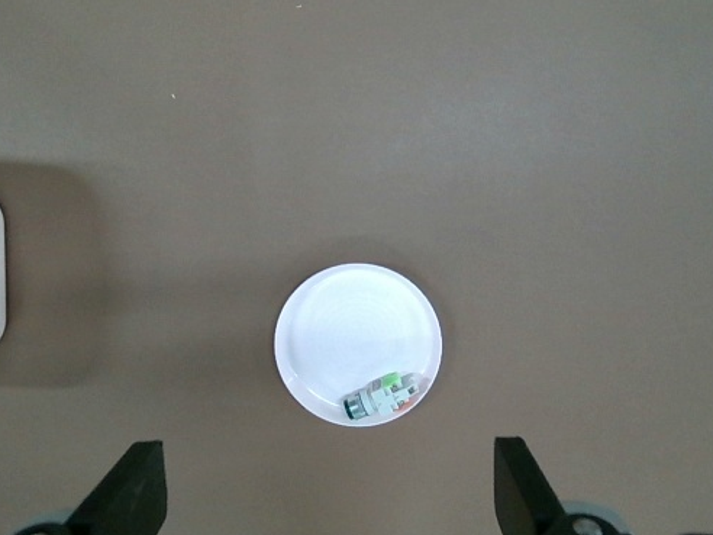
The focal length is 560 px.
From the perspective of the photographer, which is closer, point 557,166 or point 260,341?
point 557,166

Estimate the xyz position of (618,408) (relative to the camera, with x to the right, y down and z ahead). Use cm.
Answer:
(29.8, 16.0, 63.6)

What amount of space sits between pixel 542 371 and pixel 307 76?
0.418 meters

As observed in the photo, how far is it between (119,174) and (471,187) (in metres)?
0.388

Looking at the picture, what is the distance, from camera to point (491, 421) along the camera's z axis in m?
0.643

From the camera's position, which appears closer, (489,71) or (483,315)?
(489,71)

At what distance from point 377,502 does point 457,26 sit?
1.777ft

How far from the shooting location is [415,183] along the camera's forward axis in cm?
60.9

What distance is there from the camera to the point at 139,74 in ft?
1.976

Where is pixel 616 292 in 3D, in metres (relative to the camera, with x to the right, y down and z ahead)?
(0.289, 0.027, 0.617)

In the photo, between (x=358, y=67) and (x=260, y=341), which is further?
(x=260, y=341)

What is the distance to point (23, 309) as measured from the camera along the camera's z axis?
0.643 metres

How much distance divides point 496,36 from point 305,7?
8.11 inches

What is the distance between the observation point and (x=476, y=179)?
0.606m

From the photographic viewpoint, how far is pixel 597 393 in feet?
2.081

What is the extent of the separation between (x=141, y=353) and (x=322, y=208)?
0.871 ft

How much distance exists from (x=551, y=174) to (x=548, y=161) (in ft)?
0.048

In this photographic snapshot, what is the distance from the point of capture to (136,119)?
60.9 cm

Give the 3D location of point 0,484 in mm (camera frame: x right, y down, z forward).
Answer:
(-420, 257, 675)

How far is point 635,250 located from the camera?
2.001 feet

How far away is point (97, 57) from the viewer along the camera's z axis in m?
0.601
